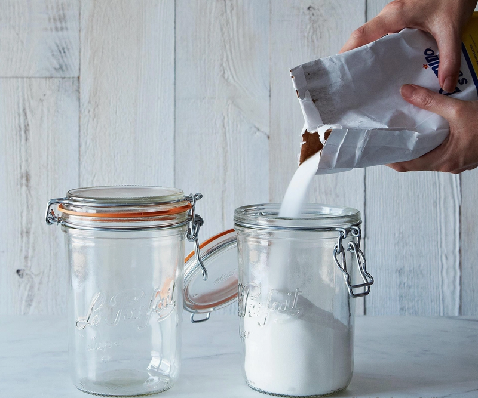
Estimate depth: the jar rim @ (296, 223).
Looks like 56.6 centimeters.
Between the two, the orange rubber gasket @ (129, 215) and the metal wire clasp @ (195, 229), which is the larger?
The orange rubber gasket is bigger in reality.
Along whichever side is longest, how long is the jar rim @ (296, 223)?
I make the jar rim @ (296, 223) about 9.5 centimeters.
